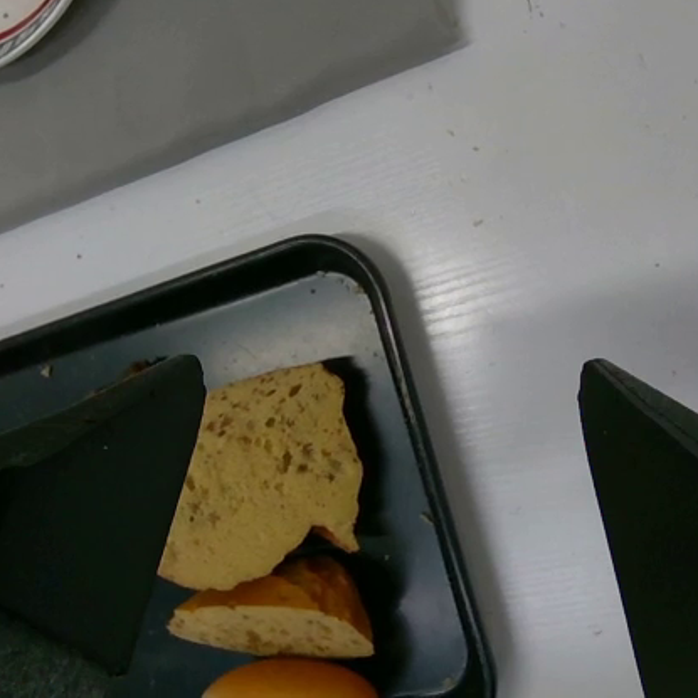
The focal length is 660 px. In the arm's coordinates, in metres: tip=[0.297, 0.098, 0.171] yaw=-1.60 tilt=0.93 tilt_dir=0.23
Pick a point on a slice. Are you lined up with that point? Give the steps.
Slice: pixel (303, 609)
Where the gripper would land if lowered vertically: (513, 337)
Gap right in the image ≈ -0.079 m
Gap up in the image ≈ -0.114 m
Image right, in the arm's axes = (cos(yaw), sin(yaw)) = (cos(-1.60), sin(-1.60)) = (-0.029, -1.000)
Image up, in the arm's axes = (-sin(yaw), cos(yaw)) = (1.000, -0.029)
Move = gap right × image right + gap up × image up = -0.079 × (-0.029, -1.000) + (-0.114) × (1.000, -0.029) = (-0.112, 0.082) m
Goal = tip + move = (0.297, 0.098) + (-0.112, 0.082) = (0.185, 0.180) m
Distance to move = √((-0.112)² + 0.082²) = 0.139 m
Lined up (within 0.02 m)? 0.139 ≥ 0.02, so no
